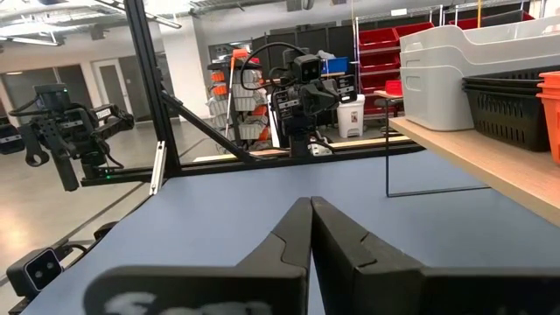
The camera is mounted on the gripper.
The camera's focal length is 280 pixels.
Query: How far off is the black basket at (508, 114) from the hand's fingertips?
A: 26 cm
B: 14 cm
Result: A
